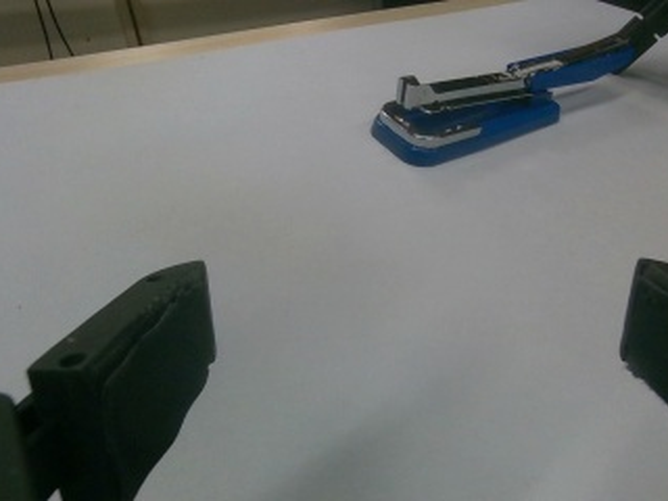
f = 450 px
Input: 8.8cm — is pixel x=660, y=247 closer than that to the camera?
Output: No
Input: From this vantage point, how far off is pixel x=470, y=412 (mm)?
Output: ~154mm
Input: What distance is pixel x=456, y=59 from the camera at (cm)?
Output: ~39cm
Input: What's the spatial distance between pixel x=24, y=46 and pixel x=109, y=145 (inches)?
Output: ~47in
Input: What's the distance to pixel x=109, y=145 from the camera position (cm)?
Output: ~28cm
